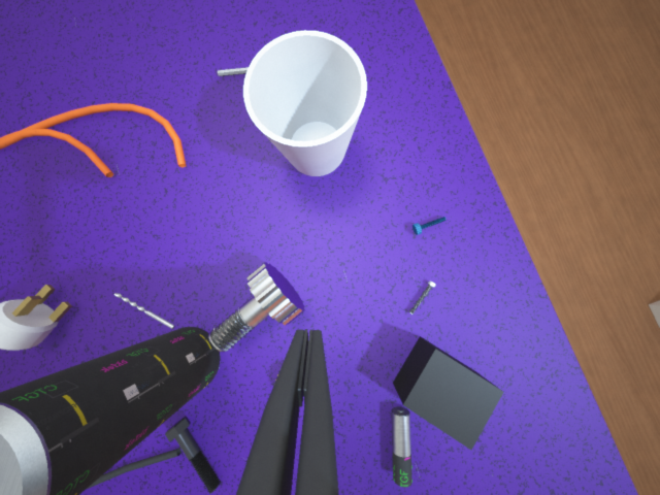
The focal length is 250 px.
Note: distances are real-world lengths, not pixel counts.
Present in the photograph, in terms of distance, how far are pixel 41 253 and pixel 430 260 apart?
0.348 meters

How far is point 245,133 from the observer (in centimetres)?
23.5

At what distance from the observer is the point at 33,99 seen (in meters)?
0.247

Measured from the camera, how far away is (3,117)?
246mm

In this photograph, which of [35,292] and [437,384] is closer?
[437,384]

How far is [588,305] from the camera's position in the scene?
1.091 meters

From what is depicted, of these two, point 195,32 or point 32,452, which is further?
point 195,32

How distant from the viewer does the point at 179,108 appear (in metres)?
0.240

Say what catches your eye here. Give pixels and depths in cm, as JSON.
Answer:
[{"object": "battery", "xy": [401, 447], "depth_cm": 19.1}, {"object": "can", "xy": [97, 411], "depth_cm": 10.9}, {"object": "block", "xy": [447, 392], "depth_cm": 17.3}, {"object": "bolt", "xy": [253, 310], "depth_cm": 18.6}, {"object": "cup", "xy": [306, 98], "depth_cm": 20.3}]

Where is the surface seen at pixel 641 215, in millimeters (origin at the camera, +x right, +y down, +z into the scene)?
(1368, -142, 1117)

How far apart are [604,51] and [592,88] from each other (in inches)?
7.77

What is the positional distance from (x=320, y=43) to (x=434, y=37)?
1485 millimetres

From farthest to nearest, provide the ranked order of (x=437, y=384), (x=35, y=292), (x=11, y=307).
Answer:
(x=35, y=292), (x=11, y=307), (x=437, y=384)

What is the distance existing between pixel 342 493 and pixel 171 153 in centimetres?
32.5

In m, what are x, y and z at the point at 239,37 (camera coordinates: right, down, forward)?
(-0.086, -0.201, 0.244)

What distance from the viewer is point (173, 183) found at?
0.233m

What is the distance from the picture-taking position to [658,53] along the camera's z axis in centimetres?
118.2

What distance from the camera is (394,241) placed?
22.0 centimetres
